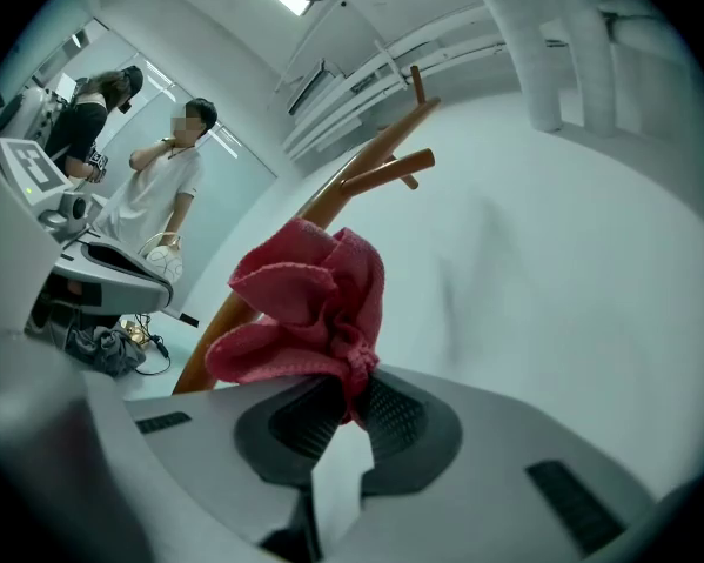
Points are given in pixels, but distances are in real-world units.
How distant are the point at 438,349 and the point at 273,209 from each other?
244.0 centimetres

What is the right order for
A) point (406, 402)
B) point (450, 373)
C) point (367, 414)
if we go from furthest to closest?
point (450, 373) → point (367, 414) → point (406, 402)

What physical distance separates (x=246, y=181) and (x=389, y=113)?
184.3cm

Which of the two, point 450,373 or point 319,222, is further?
point 450,373

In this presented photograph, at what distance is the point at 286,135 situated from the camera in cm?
191.9

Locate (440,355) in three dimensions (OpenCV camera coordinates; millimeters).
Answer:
(134, 114, 245)

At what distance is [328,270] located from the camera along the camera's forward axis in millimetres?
95

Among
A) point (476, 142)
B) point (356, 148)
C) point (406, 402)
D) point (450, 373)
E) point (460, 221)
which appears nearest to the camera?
point (406, 402)

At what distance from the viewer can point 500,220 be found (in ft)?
0.927

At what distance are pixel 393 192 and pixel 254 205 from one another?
83.60 inches

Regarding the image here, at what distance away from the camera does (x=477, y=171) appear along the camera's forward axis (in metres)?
0.380

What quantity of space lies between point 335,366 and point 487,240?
35.0 cm

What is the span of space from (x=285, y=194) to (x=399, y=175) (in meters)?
2.485

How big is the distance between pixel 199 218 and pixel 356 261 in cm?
255.3

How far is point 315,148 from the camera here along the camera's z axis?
1.883 meters

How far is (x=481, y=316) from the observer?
0.234 m

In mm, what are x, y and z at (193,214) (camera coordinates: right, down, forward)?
(-1908, -794, 1633)

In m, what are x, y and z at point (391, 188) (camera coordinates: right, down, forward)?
(0.146, -0.339, 0.595)

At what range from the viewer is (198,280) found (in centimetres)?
187.3

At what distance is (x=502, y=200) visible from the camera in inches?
11.65

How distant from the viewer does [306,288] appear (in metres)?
0.094

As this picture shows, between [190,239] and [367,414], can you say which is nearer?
[367,414]

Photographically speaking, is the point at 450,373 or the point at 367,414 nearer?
the point at 367,414
